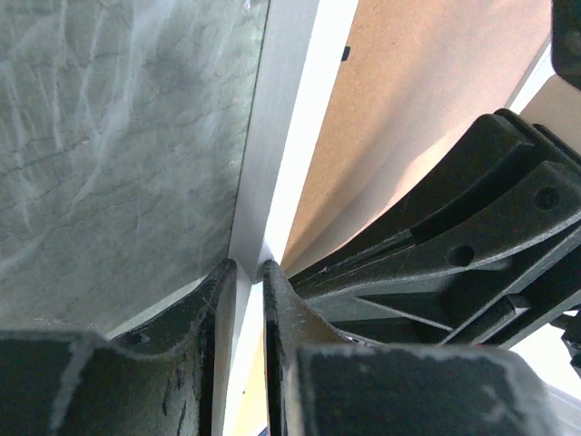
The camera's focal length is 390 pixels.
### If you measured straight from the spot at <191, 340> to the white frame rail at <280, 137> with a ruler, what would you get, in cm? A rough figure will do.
6

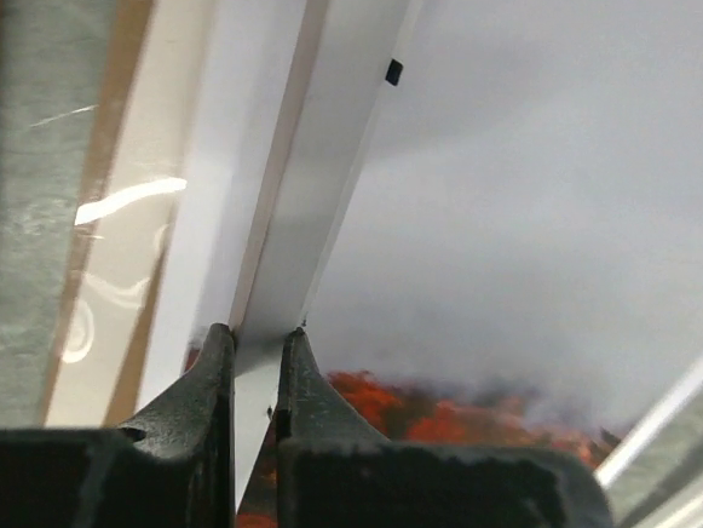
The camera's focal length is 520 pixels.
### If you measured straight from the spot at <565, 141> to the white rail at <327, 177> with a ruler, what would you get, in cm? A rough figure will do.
13

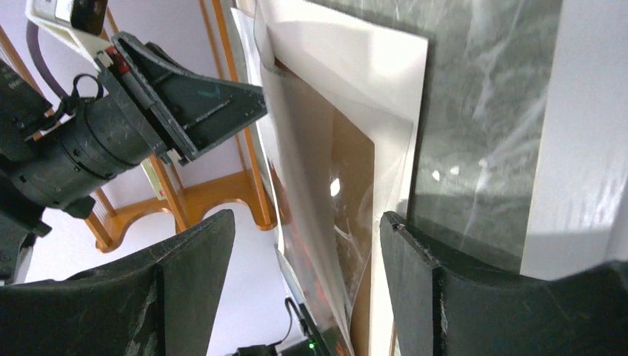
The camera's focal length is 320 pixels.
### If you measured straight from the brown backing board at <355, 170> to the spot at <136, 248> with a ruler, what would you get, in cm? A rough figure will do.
64

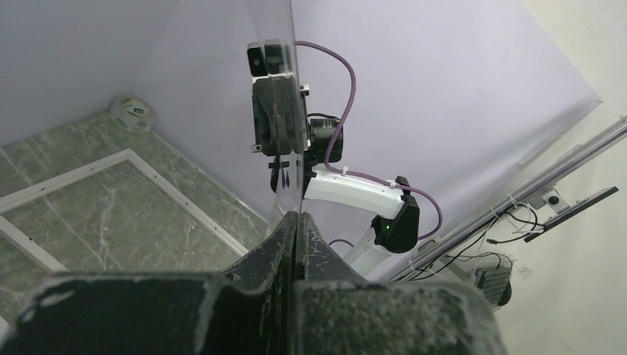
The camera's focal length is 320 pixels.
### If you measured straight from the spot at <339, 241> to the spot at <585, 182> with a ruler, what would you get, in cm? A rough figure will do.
79

